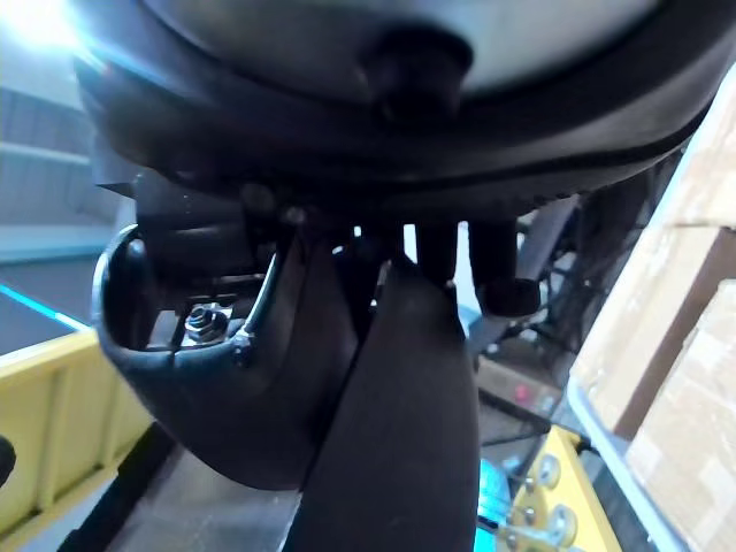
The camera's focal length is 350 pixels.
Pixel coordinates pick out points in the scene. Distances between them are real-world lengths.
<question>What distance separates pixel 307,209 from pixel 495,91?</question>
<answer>approximately 35 mm</answer>
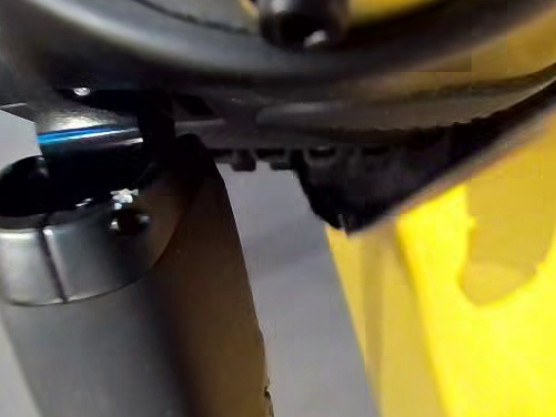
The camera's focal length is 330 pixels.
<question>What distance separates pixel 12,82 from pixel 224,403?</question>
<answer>approximately 74 mm</answer>
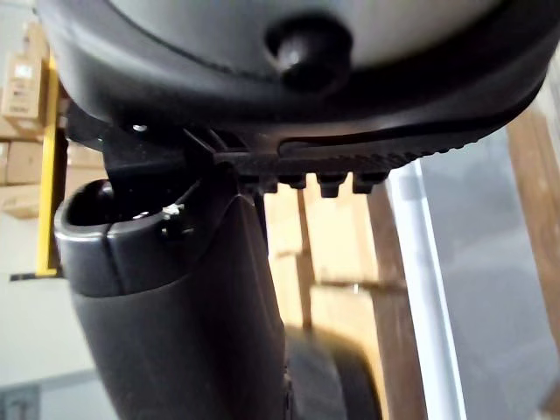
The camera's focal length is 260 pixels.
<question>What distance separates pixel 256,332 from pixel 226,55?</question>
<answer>approximately 64 mm</answer>
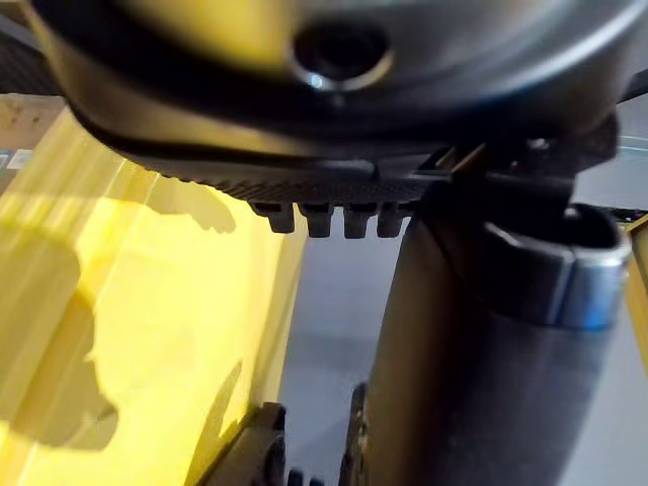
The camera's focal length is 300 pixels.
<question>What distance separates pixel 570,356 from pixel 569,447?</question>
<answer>approximately 15 mm</answer>
